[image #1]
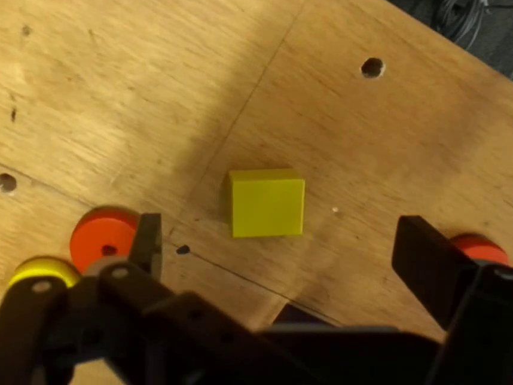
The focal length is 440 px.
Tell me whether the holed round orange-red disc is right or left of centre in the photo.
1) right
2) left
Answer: 2)
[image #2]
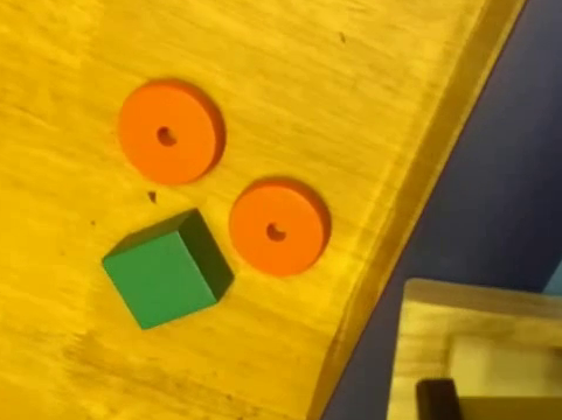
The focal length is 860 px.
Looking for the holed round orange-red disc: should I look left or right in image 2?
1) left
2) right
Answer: 1)
